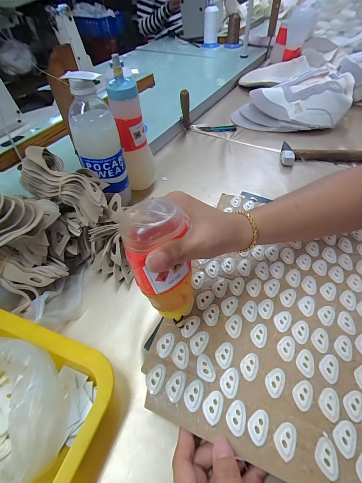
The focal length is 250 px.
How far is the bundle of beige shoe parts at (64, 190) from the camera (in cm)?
34.9
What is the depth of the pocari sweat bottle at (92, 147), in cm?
37.7
